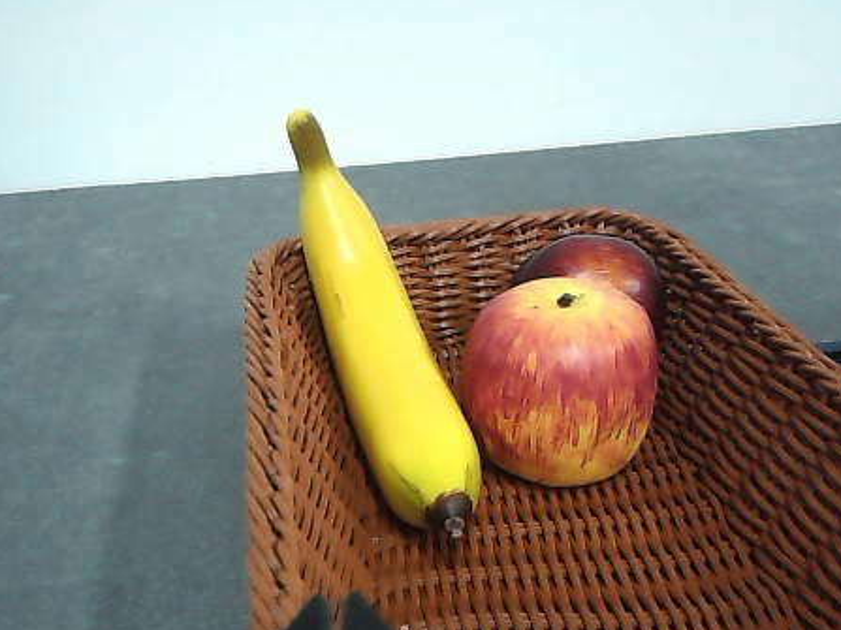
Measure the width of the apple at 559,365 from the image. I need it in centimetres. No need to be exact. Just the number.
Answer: 7
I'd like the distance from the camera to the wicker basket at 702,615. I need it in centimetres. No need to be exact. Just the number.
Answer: 27
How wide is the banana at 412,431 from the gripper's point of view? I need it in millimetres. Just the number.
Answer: 36
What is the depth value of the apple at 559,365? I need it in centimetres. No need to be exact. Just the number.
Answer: 29
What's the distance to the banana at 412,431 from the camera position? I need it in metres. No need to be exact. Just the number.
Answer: 0.29
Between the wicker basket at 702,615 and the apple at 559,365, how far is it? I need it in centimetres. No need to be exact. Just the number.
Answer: 9
